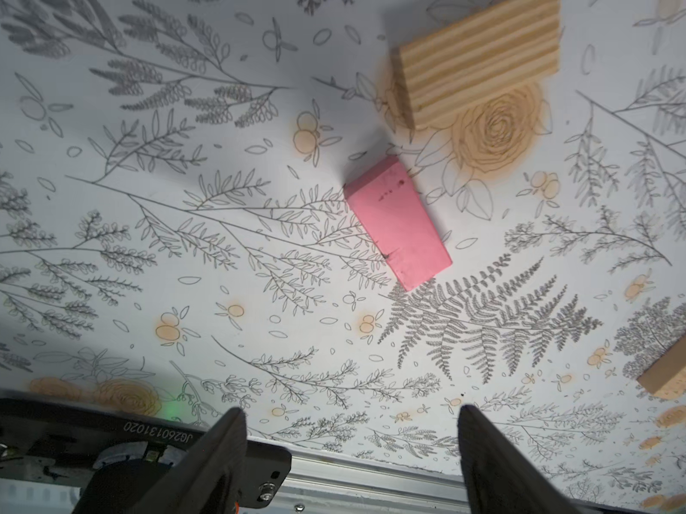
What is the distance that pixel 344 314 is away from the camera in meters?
0.177

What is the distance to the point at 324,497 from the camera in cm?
27.2

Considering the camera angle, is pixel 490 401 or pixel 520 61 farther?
pixel 490 401

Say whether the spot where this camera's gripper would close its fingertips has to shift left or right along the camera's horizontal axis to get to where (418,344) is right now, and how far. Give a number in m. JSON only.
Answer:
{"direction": "right", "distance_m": 0.049}

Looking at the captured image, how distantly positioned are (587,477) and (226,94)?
45.8 cm

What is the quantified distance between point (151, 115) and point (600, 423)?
1.290 feet

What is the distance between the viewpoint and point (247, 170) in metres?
0.134

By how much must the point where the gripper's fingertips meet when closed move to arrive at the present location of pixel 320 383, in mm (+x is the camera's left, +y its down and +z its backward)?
(17, 33, -107)

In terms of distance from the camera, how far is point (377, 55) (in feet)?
0.387

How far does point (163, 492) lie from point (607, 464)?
16.47 inches

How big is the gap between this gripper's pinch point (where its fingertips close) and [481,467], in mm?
40

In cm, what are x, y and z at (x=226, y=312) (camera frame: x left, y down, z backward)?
(6.7, 3.0, -16.9)

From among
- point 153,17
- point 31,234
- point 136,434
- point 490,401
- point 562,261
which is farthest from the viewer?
point 490,401

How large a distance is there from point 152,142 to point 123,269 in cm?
6.6

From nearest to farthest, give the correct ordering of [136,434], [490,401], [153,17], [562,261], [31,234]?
[153,17]
[31,234]
[562,261]
[136,434]
[490,401]

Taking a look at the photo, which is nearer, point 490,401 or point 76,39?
point 76,39

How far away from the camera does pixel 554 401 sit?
23.6 cm

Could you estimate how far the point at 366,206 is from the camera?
0.431 feet

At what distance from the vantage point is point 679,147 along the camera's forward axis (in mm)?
145

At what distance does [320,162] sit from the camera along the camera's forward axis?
13.5 cm

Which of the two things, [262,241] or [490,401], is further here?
[490,401]

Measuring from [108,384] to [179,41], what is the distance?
19.1 cm

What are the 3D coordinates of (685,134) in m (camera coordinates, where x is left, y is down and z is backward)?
(-0.174, -0.058, -0.143)

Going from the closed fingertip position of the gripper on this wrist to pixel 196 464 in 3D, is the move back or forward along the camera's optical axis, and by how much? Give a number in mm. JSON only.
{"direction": "back", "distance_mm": 26}

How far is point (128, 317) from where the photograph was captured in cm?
16.5

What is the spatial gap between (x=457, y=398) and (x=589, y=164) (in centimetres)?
17.1

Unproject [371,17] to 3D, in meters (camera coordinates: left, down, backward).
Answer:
(-0.011, -0.088, -0.112)
